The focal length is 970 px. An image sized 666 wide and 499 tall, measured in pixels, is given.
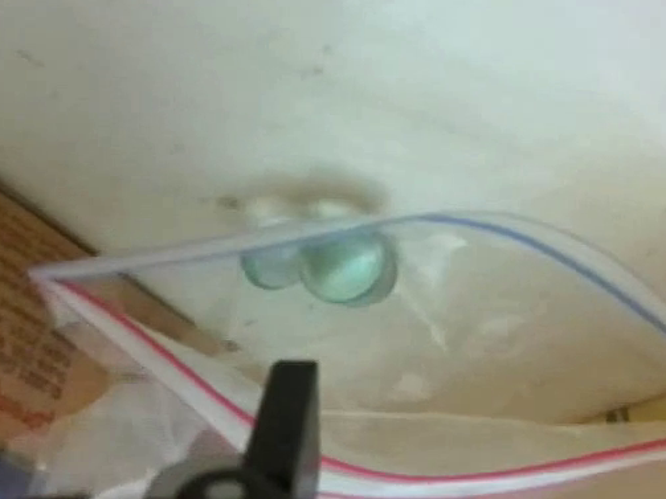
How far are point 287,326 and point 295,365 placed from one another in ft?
0.263

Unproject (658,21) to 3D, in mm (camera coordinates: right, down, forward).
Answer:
(56, -39, 165)

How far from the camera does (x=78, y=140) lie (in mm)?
191

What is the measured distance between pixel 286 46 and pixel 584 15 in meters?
0.051

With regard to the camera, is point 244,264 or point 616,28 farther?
point 244,264

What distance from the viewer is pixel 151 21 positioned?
0.556 feet

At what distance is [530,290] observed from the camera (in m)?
0.221

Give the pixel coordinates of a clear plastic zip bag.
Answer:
[531,471]

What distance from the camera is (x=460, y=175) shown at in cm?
19.4

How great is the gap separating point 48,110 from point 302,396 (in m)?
0.080

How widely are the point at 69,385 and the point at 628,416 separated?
0.146 meters

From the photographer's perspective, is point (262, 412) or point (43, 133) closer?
point (262, 412)

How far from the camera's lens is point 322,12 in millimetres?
166

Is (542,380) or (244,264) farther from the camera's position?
(542,380)

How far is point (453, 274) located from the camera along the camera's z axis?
21.7 cm

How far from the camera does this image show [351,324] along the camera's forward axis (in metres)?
0.232

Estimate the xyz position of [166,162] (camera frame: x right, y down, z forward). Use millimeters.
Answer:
(-33, -17, 194)

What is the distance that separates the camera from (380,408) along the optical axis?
0.258 metres
